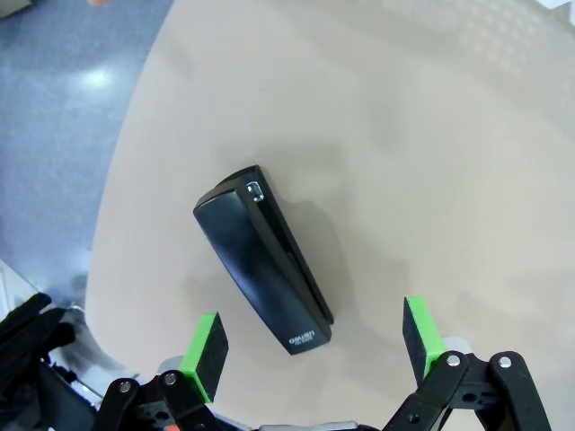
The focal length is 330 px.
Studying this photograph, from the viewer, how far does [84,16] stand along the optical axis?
3.592 ft

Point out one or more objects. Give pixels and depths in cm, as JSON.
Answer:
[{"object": "small black plastic stapler", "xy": [265, 261], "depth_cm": 16.4}, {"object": "tabletop", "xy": [432, 162], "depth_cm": 19.6}]

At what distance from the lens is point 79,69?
3.751 ft

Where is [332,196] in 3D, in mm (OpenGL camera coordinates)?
(28, 16, -208)

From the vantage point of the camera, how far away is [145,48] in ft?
3.61

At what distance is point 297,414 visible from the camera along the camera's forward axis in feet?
0.79

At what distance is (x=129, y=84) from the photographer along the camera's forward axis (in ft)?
3.71

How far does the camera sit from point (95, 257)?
0.24m

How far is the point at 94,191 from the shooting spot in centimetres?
122.2

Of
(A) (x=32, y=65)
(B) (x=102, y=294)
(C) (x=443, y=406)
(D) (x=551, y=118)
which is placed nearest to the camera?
(C) (x=443, y=406)

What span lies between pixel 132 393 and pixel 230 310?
143 millimetres

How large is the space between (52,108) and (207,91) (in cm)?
151.1

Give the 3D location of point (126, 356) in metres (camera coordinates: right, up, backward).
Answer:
(-0.146, -0.123, -0.251)

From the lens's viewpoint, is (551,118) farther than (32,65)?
No

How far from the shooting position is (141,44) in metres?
1.10

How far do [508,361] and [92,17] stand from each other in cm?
170.8

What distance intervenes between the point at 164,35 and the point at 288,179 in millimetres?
143

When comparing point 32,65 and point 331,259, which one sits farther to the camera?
point 32,65
